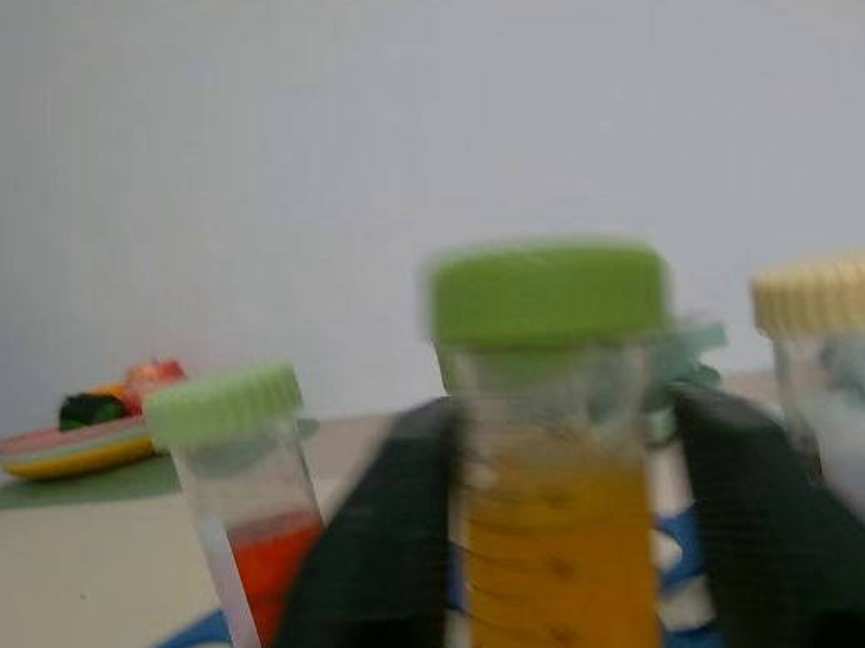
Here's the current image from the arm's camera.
the green cap estimated length ... 32 mm
the green cap depth (from camera) ... 83 mm
the green cap est. width ... 13 mm
the yellow tube to the green cap dist ... 42 mm
